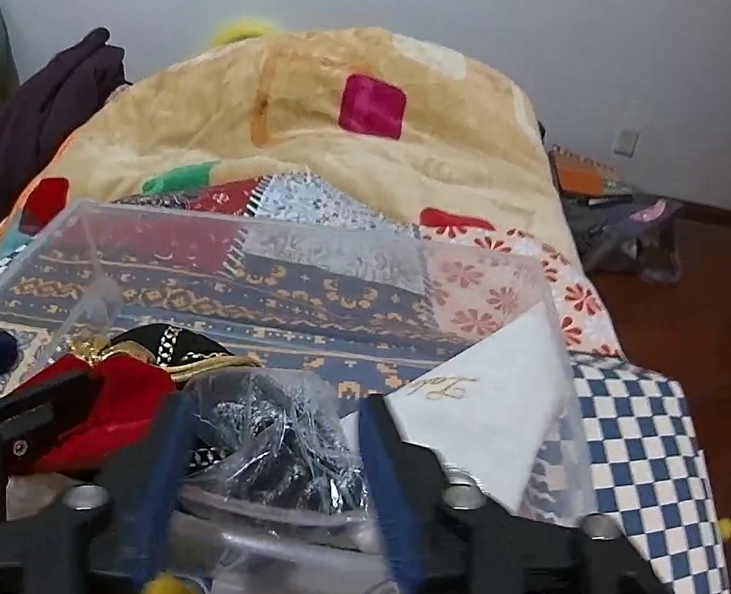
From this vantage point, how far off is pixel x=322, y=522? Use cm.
12.0 cm.
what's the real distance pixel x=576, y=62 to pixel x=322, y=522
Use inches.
Close to 61.3 in.
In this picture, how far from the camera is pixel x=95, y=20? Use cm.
Around 117.3 cm.
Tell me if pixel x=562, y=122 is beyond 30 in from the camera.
yes
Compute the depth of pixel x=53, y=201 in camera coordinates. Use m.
0.519 m, roughly.
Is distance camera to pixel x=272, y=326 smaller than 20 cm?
no
